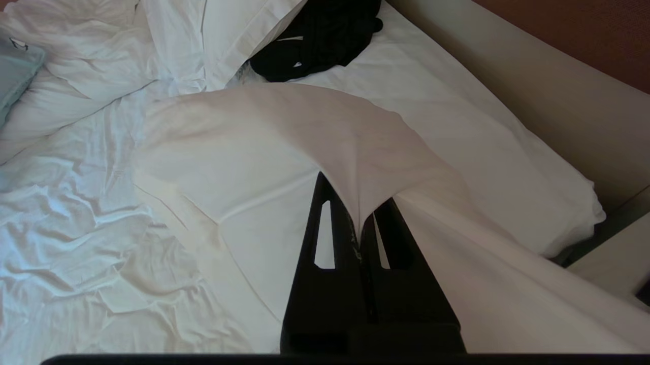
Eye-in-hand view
Looking through the camera, the spot at pixel (x=37, y=88) is about 39.4 inches away.
Measured in 3D, the distance from the spot at pixel (x=479, y=19) to the black garment at (x=315, y=42) is 15.8 inches.
The nearer to the camera, of the spot at pixel (x=71, y=146) and the black garment at (x=315, y=42), is the black garment at (x=315, y=42).
